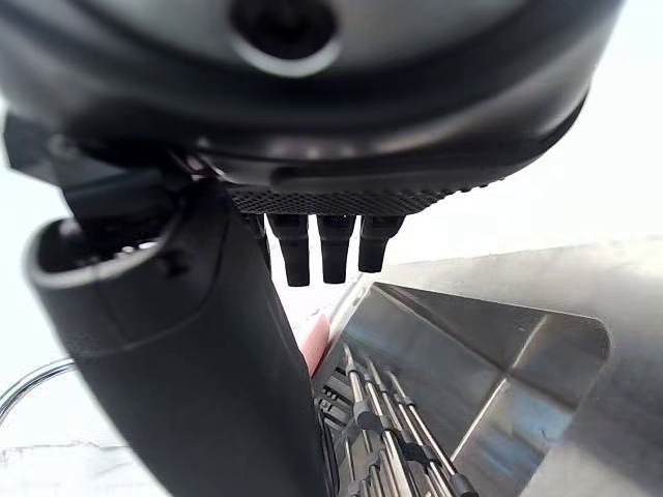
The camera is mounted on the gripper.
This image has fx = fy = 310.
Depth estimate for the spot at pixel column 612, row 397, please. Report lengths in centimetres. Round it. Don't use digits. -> Twelve centimetres.
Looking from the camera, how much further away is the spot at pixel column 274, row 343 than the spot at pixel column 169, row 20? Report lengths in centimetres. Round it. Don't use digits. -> Three centimetres.
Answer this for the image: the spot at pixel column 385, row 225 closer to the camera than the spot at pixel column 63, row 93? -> No.
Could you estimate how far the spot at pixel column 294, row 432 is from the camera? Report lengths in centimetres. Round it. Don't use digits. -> Seven centimetres.
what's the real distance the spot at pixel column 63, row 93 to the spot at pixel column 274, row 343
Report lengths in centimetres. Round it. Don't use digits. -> Six centimetres.
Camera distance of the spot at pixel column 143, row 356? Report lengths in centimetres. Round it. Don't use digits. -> Five centimetres.
